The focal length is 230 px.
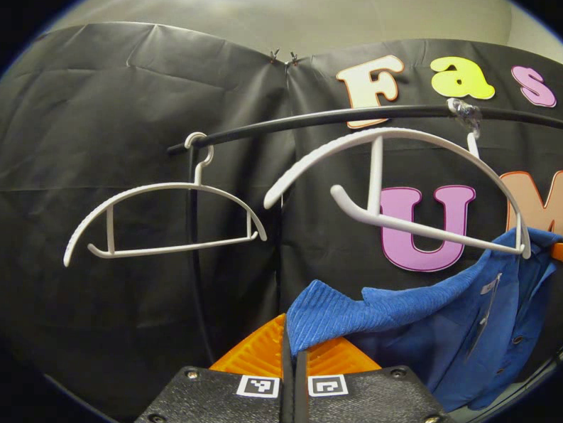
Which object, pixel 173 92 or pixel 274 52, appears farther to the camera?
pixel 274 52

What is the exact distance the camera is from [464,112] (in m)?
0.167

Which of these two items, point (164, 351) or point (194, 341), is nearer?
point (164, 351)

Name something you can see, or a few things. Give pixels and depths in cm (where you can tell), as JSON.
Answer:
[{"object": "black cloth wall", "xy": [89, 164]}, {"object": "black rail", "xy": [338, 118], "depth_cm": 23.1}, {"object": "blue ribbed garment", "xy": [409, 313]}, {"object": "white hanger", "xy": [402, 164]}]

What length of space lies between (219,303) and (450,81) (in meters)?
1.081

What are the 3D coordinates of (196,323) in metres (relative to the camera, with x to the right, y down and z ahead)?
(-0.231, 0.338, 0.508)

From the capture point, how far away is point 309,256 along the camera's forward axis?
78.5cm

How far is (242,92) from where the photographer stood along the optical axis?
685 mm

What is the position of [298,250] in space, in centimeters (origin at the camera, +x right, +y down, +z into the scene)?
(6.1, 16.2, 81.4)

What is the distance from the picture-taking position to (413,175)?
586 millimetres

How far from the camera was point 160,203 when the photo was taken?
46.8cm

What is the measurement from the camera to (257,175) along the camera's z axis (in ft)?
2.353

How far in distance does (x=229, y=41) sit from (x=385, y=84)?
0.630m

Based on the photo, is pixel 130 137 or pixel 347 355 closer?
pixel 347 355

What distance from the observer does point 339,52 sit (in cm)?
73.0

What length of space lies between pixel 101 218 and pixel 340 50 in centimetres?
108.4

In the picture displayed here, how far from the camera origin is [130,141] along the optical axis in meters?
0.411

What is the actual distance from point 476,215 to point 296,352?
0.656 meters
